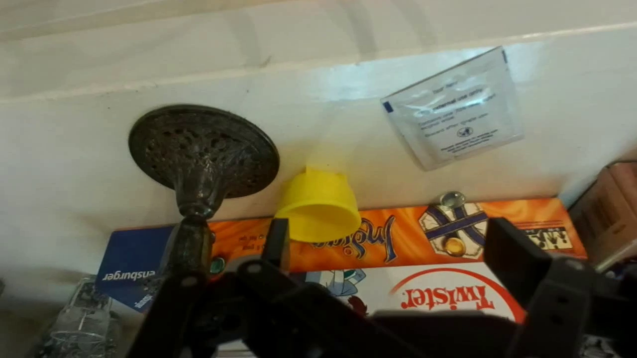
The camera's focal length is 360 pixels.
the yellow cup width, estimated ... 0.05 metres.
